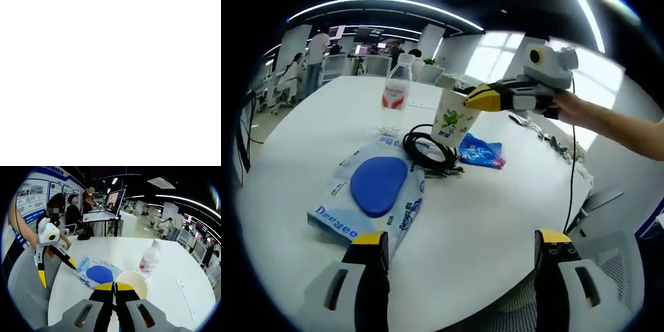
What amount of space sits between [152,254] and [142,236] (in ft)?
9.226

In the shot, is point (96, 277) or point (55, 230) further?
point (96, 277)

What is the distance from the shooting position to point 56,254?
208 millimetres

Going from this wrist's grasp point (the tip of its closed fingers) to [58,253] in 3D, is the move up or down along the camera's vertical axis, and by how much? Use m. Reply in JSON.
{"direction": "up", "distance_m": 0.045}

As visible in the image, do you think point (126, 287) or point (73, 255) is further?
point (73, 255)

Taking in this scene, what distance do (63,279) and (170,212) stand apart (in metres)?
6.091

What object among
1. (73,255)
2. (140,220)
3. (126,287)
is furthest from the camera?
(140,220)

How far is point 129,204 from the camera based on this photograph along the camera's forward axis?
4.673 metres

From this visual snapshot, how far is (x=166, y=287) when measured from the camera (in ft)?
0.759

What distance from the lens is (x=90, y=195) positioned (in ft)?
5.836

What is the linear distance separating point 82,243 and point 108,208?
45.1cm

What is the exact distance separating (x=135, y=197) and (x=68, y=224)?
5219 millimetres

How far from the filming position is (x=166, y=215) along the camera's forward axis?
3.877m

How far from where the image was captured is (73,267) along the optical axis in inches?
9.25

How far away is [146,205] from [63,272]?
608.0cm

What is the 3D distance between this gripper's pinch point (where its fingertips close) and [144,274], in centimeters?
14.2

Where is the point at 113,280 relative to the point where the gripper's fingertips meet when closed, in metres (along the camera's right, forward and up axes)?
(-0.013, 0.122, -0.055)

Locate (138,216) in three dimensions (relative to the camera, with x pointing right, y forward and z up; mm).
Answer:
(1845, 4822, 2565)

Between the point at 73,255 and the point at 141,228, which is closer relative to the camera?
the point at 73,255

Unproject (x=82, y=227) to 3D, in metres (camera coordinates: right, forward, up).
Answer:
(-0.767, 1.571, 0.539)

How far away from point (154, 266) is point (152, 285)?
0.107 meters

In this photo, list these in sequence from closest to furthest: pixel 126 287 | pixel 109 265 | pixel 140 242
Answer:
pixel 126 287 < pixel 109 265 < pixel 140 242

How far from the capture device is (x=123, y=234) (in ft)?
6.677

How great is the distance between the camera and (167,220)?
7.935 ft

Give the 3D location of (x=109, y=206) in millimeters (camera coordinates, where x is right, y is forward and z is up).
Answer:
(-46, 615, 421)

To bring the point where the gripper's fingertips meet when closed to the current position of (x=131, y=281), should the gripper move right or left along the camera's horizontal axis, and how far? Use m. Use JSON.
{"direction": "right", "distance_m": 0.025}

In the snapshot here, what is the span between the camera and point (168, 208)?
11.534 feet
